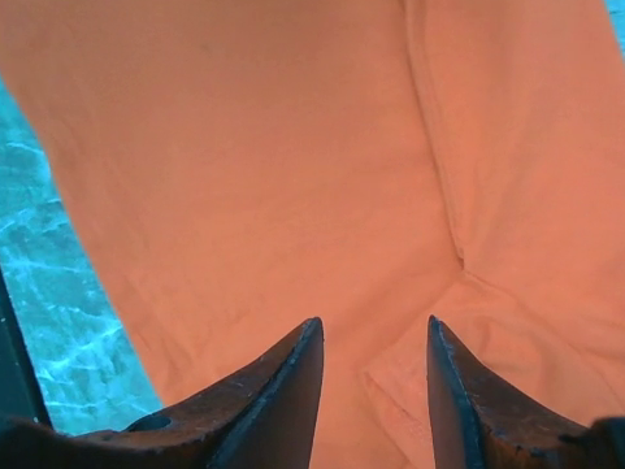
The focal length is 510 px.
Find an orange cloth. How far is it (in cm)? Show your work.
Position in the image: (368, 144)
Edge pixels: (120, 313), (624, 67)
Size in pixels = sqrt((624 - 120)^2 + (313 - 67)^2) = 561 px
Actual size: about 32.0 cm
Distance from the camera = focal length * actual size / size in pixels = 510 * 32.0 / 561 = 29.1 cm
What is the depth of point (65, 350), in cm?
31.1
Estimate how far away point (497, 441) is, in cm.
6.6
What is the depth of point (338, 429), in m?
0.300
